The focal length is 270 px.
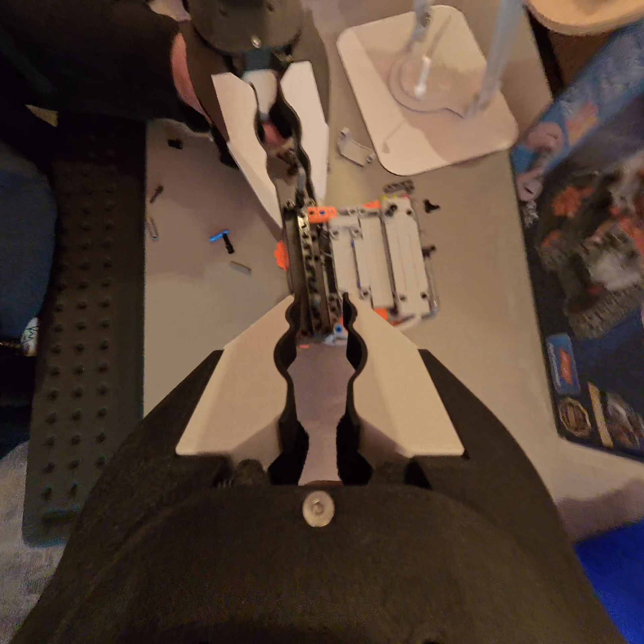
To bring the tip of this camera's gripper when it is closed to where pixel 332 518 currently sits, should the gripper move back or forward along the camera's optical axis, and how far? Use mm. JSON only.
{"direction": "back", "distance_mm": 102}

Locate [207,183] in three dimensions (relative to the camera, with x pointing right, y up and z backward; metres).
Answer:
(-0.137, 0.166, -0.324)

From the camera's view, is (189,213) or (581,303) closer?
(581,303)

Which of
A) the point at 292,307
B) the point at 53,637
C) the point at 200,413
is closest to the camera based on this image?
the point at 53,637

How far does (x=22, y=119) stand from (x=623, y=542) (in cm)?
69.6

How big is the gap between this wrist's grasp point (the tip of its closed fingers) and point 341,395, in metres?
0.152

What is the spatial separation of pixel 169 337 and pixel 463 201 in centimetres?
36.1

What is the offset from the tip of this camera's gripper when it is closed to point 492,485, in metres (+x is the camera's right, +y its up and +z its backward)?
(0.035, -0.049, 0.095)

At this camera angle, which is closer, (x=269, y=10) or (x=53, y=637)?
(x=53, y=637)

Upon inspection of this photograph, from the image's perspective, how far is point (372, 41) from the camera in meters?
0.352

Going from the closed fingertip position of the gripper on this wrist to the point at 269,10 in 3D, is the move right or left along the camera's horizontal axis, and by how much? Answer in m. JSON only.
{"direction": "left", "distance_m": 0.035}

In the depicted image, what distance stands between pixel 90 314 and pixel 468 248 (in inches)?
15.96

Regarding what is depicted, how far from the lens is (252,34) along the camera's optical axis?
0.177m

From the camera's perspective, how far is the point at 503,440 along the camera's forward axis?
6.5cm

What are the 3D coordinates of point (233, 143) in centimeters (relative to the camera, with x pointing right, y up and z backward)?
(-6.1, 12.3, -18.7)

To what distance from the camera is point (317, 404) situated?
0.273 m

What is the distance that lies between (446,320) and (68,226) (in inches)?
16.51

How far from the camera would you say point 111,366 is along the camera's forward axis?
26.5 centimetres

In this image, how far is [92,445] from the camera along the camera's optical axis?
0.250 m

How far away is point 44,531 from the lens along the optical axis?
0.777 ft

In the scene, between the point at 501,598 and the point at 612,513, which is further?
the point at 612,513

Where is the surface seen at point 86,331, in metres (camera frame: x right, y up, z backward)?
(-0.237, -0.010, -0.272)

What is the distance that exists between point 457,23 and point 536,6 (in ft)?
0.898

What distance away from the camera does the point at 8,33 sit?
0.759 ft

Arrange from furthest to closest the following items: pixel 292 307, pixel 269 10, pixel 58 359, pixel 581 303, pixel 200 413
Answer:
pixel 58 359 > pixel 581 303 > pixel 269 10 > pixel 292 307 > pixel 200 413

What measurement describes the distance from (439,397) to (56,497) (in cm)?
34.5

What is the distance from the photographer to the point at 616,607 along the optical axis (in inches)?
7.07
